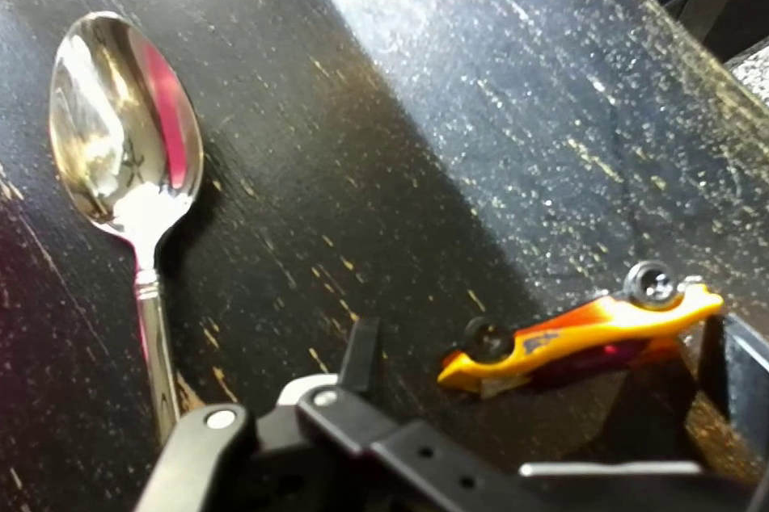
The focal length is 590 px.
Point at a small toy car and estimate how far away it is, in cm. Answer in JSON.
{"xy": [615, 330], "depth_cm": 14.7}
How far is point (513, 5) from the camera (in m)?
0.213
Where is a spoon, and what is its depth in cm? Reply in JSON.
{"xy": [123, 120], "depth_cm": 17.3}
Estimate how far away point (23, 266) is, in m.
0.176
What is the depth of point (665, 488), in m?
0.093
